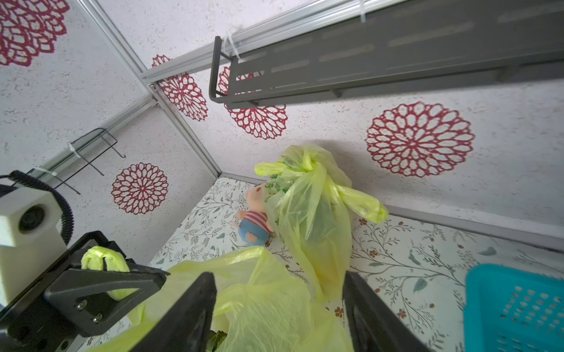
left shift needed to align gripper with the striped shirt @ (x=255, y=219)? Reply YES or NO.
YES
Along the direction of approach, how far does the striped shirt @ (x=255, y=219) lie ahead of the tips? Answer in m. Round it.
Roughly 0.35 m ahead of the tips.
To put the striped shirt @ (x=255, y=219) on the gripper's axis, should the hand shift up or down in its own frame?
Shift down.
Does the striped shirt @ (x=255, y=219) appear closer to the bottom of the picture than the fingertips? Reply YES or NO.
NO.
